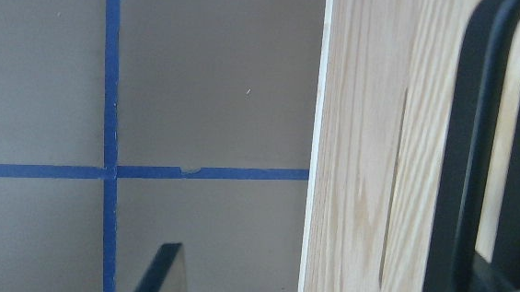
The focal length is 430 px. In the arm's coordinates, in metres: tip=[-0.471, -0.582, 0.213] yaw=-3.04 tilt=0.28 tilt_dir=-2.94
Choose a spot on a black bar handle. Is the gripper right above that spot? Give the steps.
Black bar handle: at (461, 190)
Going straight down, the gripper lands at: (232, 154)
Gap right in the image ≈ 0.028 m
Gap up in the image ≈ 0.034 m (measured in the arm's xy plane; from this camera angle, the point appears below the landing spot)
Image right, in the arm's axes = (cos(yaw), sin(yaw)) = (cos(-3.04), sin(-3.04)) = (-0.995, -0.101)
Image up, in the arm's axes = (-sin(yaw), cos(yaw)) = (0.101, -0.995)
Move = gap right × image right + gap up × image up = 0.028 × (-0.995, -0.101) + 0.034 × (0.101, -0.995) = (-0.024, -0.037) m
Goal = tip + move = (-0.471, -0.582) + (-0.024, -0.037) = (-0.495, -0.619) m
Distance to move = √((-0.024)² + (-0.037)²) = 0.044 m
Lined up (within 0.02 m)? 0.044 ≥ 0.02, so no
